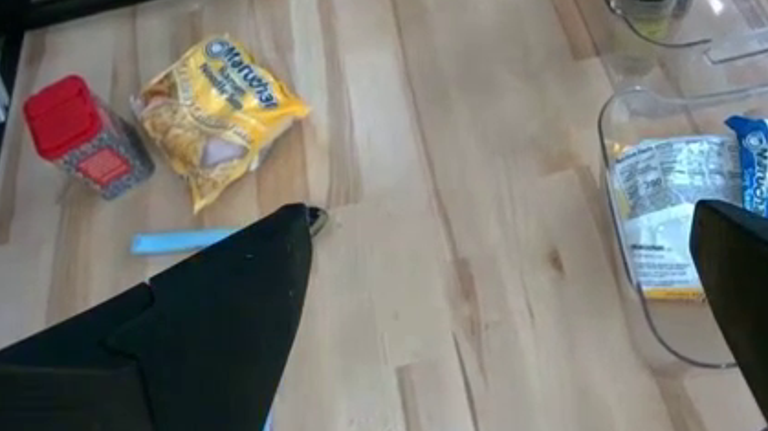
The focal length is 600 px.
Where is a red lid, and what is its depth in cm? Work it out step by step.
Location: (63, 116)
Endpoints: (32, 132), (94, 101)
Size in pixels = √((94 - 32)² + (132 - 101)²) = 69 px
Real size ≈ 4.8 cm
Depth = focal length · real size / size in pixels = 600 · 4.8 / 69 = 41.7 cm
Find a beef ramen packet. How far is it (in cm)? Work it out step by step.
Location: (217, 109)
Endpoints: (166, 155), (268, 72)
Size in pixels = √((268 - 166)² + (155 - 72)²) = 132 px
Real size ≈ 10.4 cm
Depth = focal length · real size / size in pixels = 600 · 10.4 / 132 = 47.3 cm
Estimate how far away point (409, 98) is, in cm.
51.2
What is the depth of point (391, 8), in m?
0.567
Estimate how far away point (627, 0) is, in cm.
44.2
